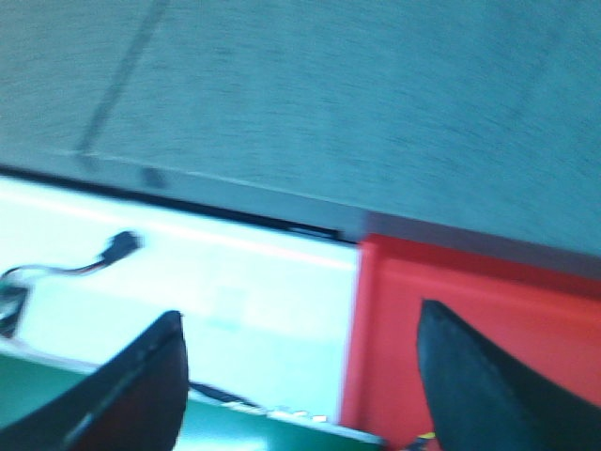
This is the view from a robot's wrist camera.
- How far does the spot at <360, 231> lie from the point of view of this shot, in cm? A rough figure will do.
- 43 cm
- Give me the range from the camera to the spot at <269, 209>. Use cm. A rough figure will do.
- 42 cm
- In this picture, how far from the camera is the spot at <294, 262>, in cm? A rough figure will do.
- 45 cm
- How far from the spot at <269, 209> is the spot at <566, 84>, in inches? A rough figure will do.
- 12 in
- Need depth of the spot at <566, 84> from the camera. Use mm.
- 434 mm
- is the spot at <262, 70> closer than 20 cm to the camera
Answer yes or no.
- no
